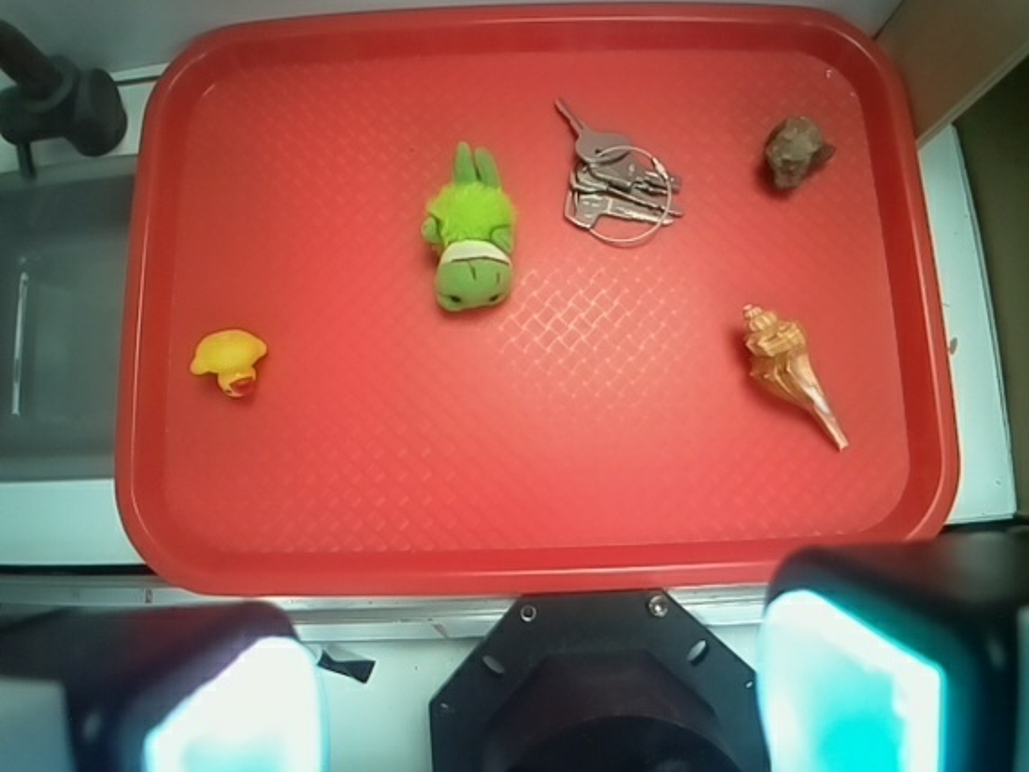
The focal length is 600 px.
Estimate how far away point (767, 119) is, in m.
0.324
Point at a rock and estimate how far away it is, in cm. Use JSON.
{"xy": [797, 153], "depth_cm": 30.4}
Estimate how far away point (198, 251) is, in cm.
30.9
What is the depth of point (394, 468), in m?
0.299
